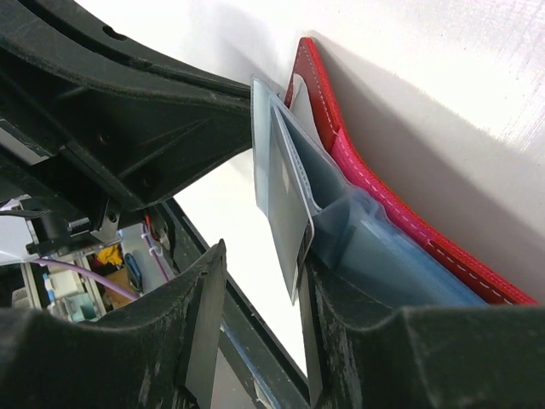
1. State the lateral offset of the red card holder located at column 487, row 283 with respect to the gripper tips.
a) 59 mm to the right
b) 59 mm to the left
a)
